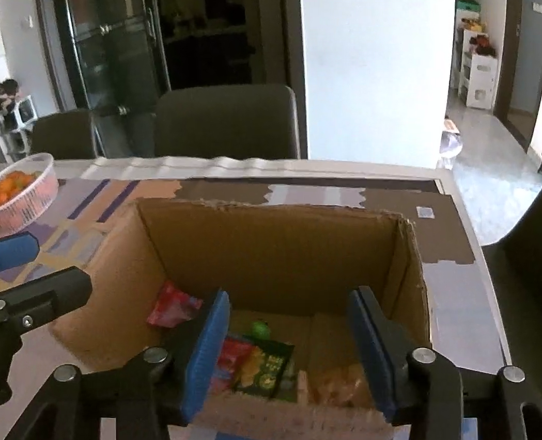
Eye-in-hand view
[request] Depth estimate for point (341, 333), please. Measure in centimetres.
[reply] 29.6cm
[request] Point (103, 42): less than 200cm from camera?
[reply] yes
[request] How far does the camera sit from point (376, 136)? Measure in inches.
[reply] 50.6in
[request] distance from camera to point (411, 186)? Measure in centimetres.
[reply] 50.4cm
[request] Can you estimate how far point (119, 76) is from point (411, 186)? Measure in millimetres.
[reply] 1694mm
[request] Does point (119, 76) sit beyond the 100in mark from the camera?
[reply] no
